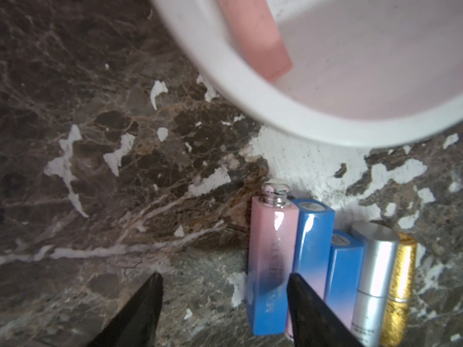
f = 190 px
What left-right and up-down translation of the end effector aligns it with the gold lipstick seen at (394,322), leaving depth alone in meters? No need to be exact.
0.11 m to the right and 0.04 m down in the tool frame.
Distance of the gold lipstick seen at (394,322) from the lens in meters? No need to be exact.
Depth: 0.12 m.
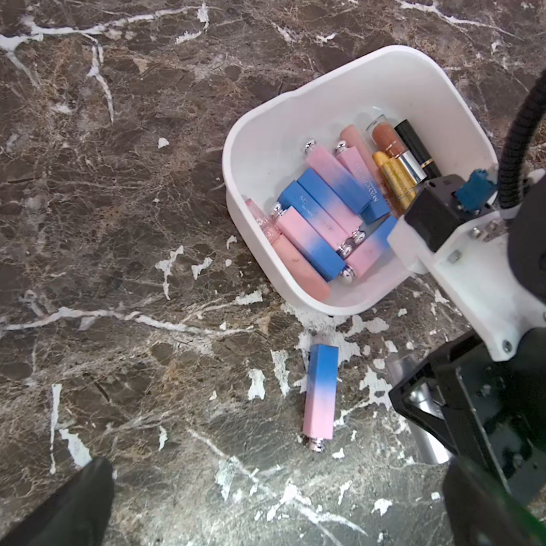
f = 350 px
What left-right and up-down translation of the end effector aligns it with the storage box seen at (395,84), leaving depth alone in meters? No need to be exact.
0.12 m to the right and 0.09 m up in the tool frame.
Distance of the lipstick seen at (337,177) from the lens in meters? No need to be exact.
Depth: 0.32 m.
